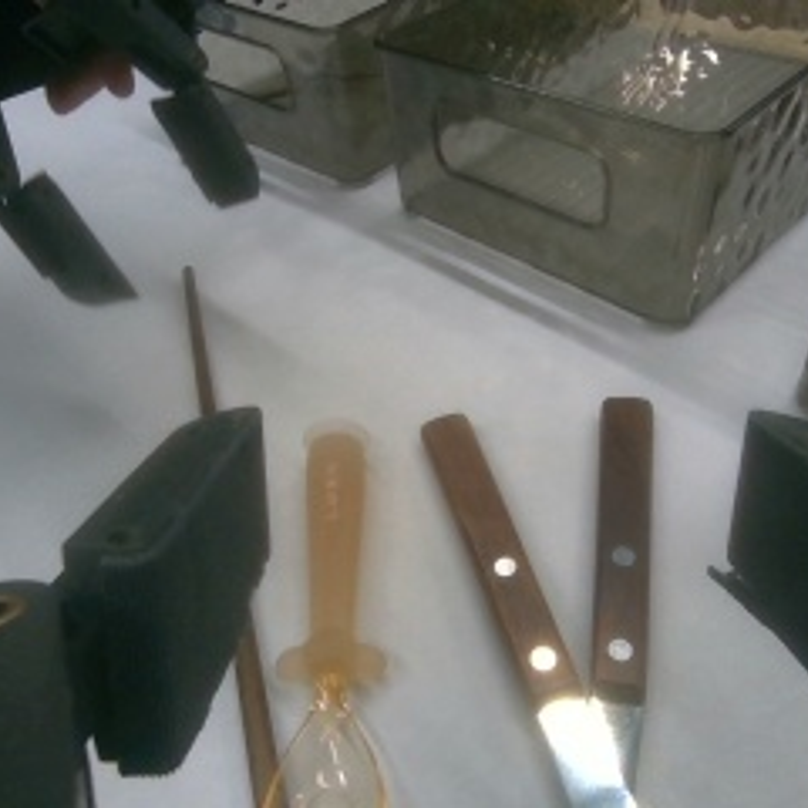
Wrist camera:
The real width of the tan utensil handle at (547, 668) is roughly 1.5 cm.
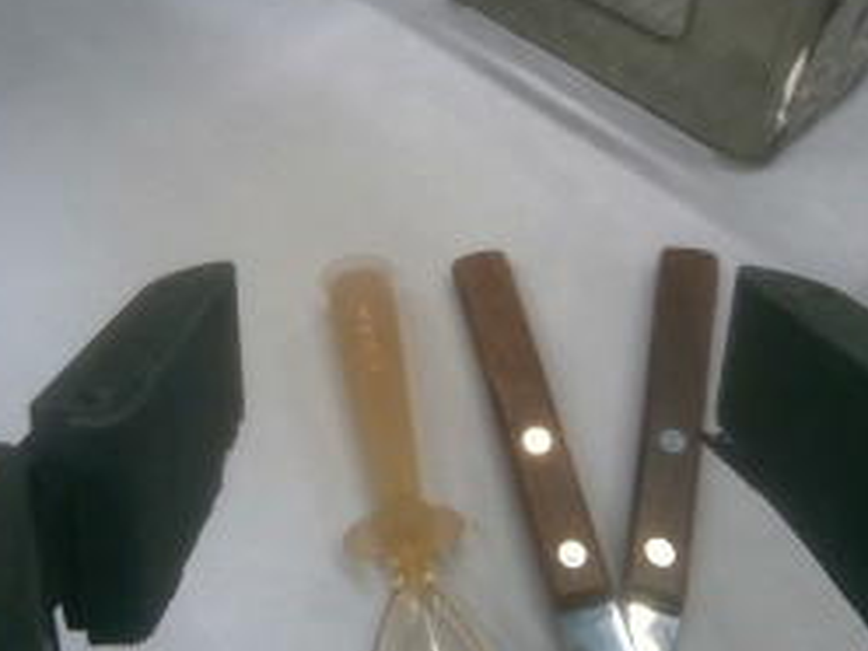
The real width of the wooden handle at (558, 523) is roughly 1.4 cm.
